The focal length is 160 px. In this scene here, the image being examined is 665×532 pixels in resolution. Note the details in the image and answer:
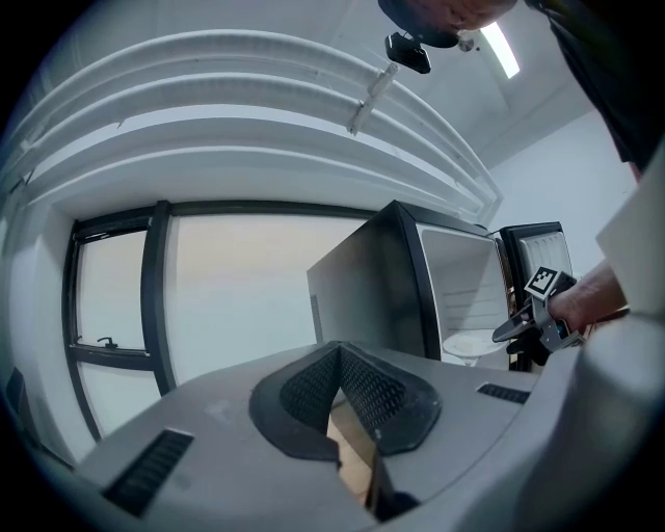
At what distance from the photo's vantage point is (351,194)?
1.011 meters

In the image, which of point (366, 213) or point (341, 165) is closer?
point (341, 165)

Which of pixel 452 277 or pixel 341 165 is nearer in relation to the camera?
pixel 452 277

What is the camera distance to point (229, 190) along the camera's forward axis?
0.739m

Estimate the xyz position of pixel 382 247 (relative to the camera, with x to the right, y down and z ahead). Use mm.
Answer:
(50, -19, 160)

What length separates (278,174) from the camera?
2.391ft

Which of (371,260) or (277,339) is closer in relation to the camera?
(371,260)

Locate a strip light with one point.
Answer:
[508, 49]

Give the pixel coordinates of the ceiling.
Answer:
(281,19)

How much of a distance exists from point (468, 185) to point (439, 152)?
0.784m

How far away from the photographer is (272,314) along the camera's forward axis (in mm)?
803

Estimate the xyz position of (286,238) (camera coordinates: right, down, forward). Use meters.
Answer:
(-0.303, -0.169, 0.945)

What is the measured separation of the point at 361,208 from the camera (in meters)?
1.196

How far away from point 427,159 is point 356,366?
1.401 meters

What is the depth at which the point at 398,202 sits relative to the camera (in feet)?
0.467

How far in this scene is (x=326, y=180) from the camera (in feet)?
2.760

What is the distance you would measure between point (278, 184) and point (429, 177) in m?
1.257

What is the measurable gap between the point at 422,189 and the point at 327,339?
149.3 cm

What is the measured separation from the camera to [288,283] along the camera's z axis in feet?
2.893
